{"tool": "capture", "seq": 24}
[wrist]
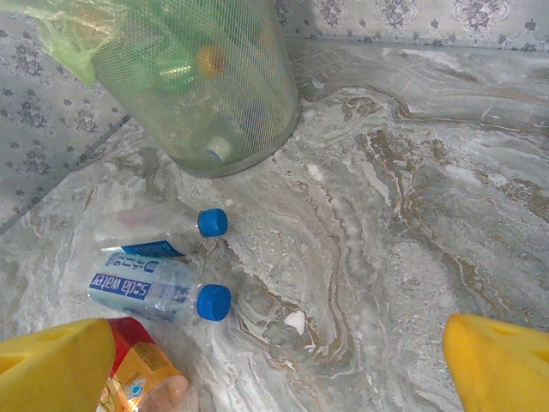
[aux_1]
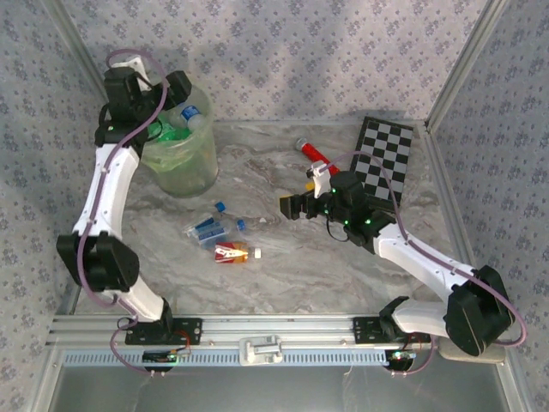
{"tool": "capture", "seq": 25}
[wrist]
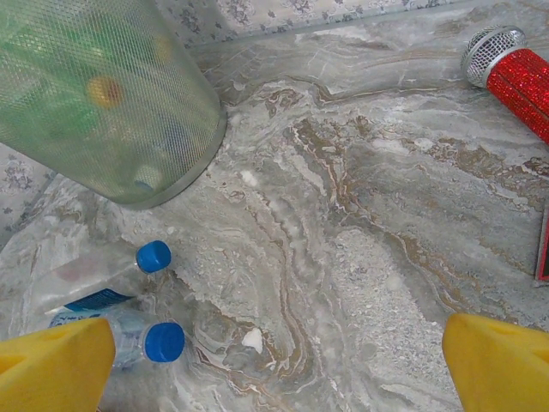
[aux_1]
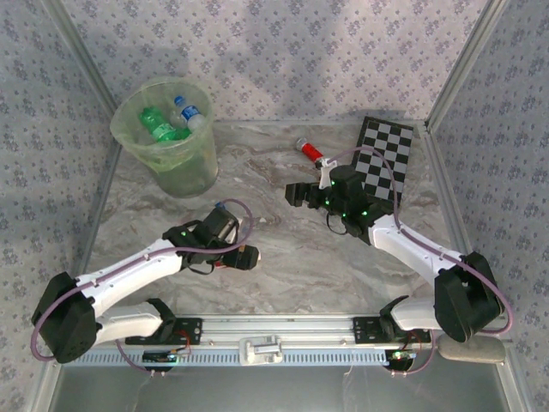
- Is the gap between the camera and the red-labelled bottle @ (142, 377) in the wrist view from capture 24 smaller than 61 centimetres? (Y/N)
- Y
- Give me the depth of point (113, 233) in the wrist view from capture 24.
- 37.9 centimetres
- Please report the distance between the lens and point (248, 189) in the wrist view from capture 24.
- 42.5 centimetres
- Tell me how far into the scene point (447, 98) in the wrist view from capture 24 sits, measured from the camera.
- 40.3 centimetres
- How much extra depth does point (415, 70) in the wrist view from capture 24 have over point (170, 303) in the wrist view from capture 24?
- 14.7 centimetres
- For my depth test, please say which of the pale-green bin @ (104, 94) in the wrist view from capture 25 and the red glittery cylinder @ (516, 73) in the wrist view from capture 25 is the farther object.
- The pale-green bin
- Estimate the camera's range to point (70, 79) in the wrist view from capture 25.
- 28.5 centimetres
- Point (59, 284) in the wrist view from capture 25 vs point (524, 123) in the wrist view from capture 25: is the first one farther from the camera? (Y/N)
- Y
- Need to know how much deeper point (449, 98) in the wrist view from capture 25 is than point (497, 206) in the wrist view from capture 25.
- 6.9 centimetres
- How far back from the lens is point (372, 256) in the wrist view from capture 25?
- 27.9 centimetres
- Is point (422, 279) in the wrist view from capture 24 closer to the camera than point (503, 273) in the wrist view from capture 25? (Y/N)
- N
